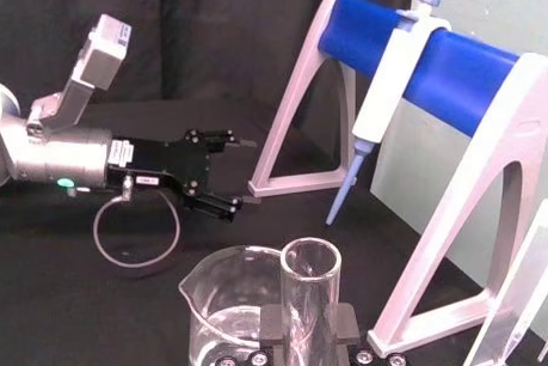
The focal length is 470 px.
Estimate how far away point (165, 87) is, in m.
0.89
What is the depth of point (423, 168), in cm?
98.7
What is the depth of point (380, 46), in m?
0.47
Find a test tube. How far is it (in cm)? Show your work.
Position in the image: (305, 334)
Edges: (283, 326), (334, 326)
Apparent span = 334 - 283 = 51 px
Physical span ≈ 1.5 cm
Depth = focal length * physical span / apparent span = 470 * 1.5 / 51 = 13.8 cm
